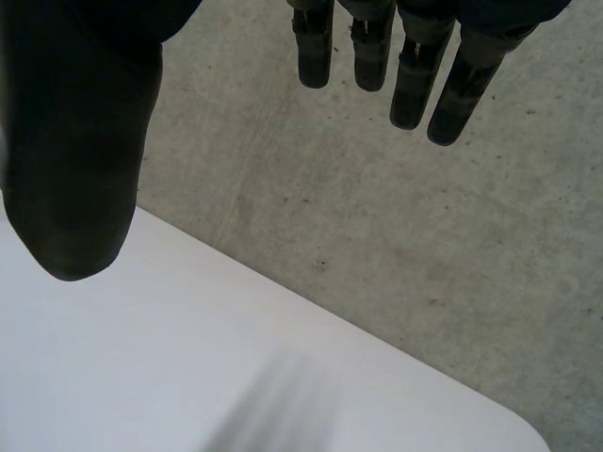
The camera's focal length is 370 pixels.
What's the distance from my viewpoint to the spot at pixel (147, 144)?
29.8 inches
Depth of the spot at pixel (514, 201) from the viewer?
23.0 inches
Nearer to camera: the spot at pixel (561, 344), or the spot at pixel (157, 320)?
The spot at pixel (157, 320)
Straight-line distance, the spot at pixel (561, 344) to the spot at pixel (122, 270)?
27.2 inches
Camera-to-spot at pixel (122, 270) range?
20.8 inches
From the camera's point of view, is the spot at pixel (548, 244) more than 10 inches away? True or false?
True
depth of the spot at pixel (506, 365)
24.4 inches
